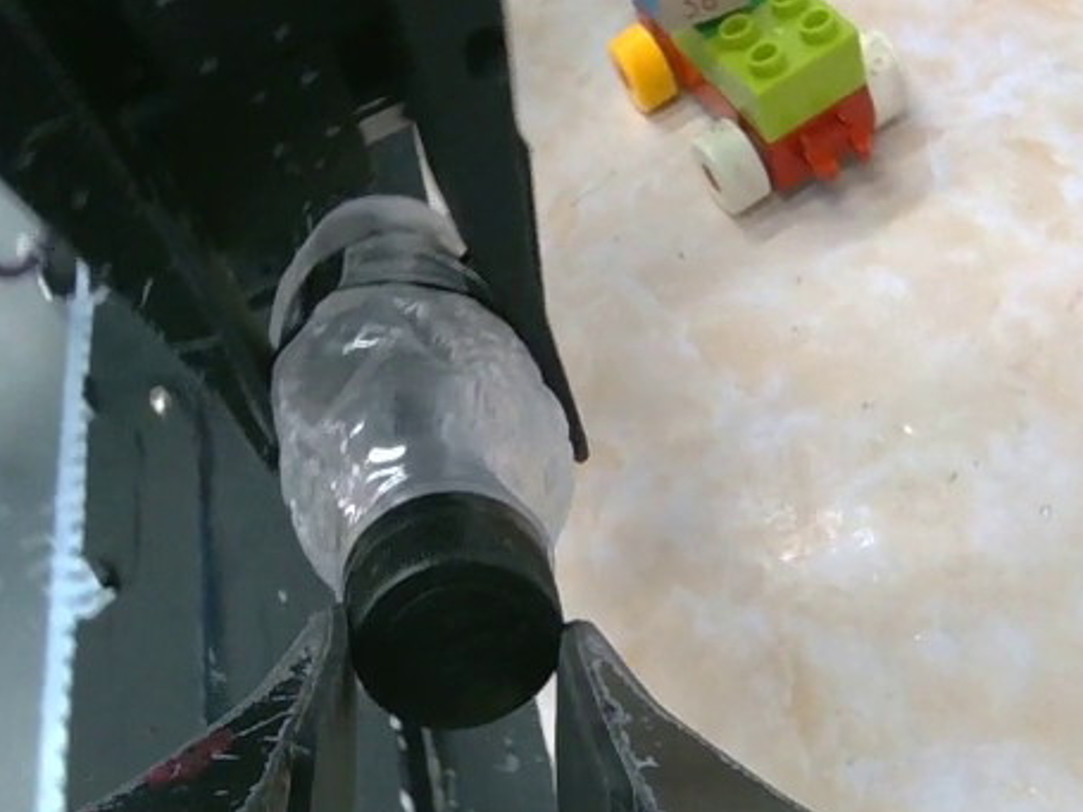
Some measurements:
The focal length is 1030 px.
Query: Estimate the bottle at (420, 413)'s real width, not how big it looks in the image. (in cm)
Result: 5.0 cm
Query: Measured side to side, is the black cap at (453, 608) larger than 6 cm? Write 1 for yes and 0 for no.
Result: 0
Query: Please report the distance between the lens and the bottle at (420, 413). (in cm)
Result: 15.9 cm
